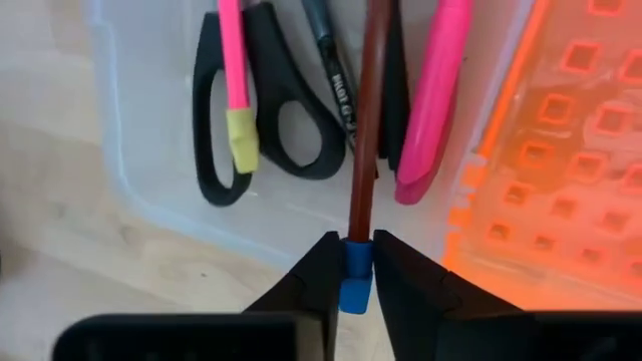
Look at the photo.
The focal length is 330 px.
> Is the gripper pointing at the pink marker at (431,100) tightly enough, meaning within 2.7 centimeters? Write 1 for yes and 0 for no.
0
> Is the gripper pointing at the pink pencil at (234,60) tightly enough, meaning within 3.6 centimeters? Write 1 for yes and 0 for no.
0
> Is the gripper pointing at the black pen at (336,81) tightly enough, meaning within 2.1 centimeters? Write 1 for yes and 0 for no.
0
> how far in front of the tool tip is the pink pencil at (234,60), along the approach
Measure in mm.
32 millimeters
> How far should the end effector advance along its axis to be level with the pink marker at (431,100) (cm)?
1.7 centimeters
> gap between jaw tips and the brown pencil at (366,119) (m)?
0.041 meters
